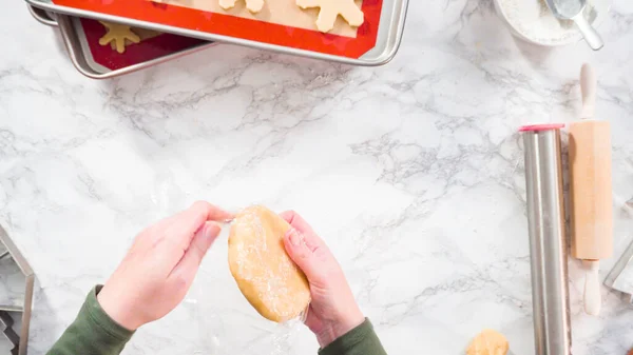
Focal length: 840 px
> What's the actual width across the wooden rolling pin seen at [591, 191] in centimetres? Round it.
5
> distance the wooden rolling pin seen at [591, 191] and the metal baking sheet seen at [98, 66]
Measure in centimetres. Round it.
66
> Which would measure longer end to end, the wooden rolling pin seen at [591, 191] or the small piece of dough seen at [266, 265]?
wooden rolling pin
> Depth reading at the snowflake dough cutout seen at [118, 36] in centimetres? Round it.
106
